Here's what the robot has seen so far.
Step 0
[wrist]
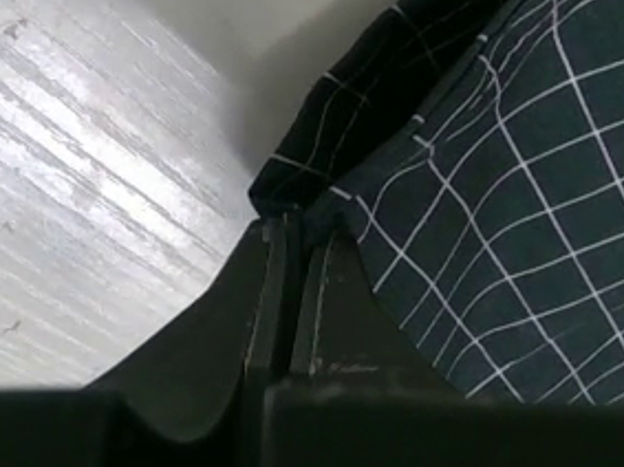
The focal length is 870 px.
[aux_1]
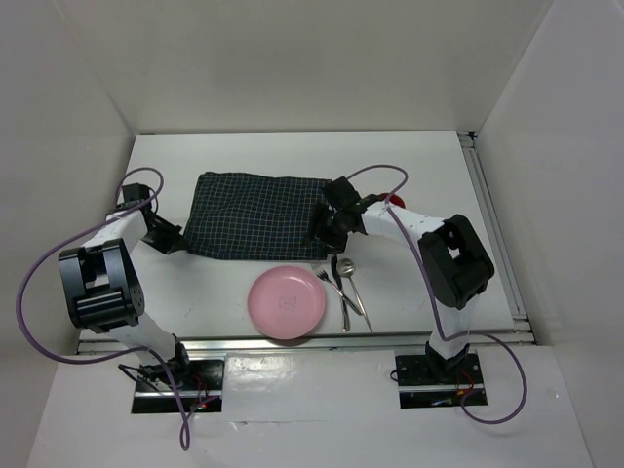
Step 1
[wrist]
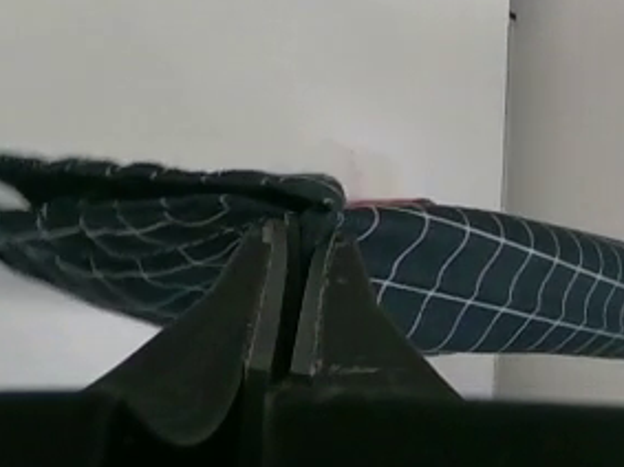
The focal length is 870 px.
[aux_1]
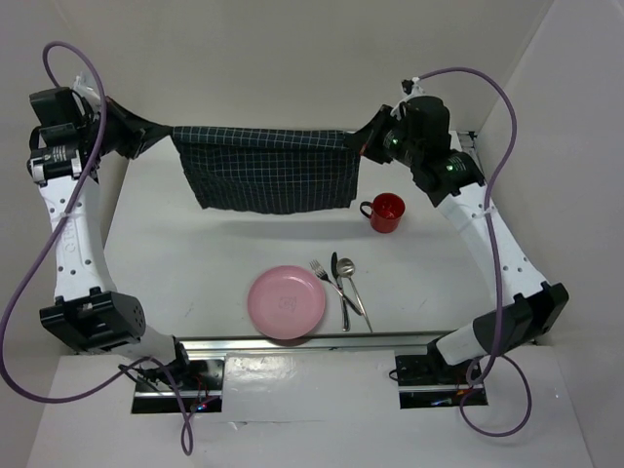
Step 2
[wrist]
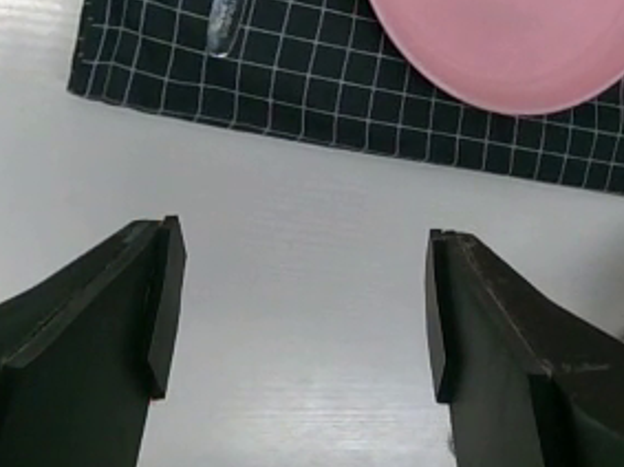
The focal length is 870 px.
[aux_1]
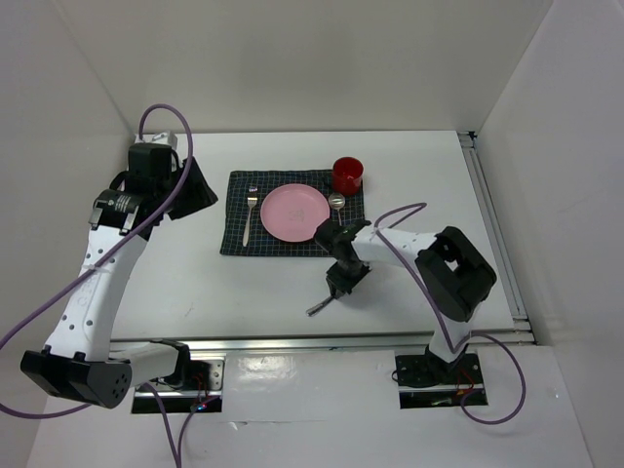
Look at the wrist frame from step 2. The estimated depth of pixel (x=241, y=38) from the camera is 401 mm.
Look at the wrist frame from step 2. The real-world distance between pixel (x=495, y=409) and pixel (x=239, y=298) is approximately 341 mm.
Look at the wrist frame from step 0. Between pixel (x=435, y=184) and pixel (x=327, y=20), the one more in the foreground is pixel (x=327, y=20).
